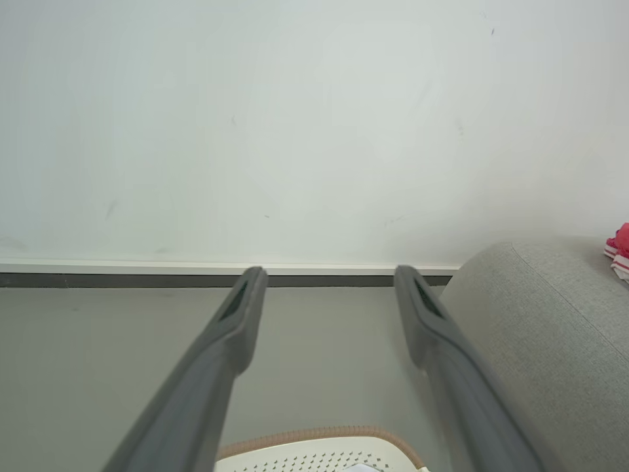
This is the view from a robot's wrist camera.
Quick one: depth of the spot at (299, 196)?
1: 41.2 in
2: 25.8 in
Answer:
2: 25.8 in
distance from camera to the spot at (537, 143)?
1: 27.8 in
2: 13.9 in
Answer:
1: 27.8 in
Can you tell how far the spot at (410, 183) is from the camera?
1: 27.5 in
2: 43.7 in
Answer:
1: 27.5 in
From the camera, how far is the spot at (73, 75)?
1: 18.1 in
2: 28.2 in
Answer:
1: 18.1 in
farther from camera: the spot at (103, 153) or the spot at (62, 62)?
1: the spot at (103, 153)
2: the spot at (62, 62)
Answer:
1: the spot at (103, 153)
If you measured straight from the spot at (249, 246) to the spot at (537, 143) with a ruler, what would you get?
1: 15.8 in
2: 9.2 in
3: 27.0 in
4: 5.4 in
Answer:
3: 27.0 in
